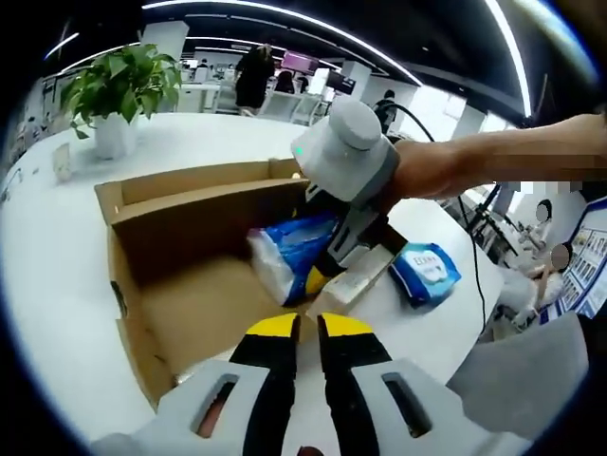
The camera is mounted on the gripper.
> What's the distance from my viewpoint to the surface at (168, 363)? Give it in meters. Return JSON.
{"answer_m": 0.117}
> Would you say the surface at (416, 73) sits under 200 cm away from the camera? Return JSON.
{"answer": false}
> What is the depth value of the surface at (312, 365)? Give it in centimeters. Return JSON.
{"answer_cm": 16.9}
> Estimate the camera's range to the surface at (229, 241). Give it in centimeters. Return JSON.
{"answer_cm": 23.6}
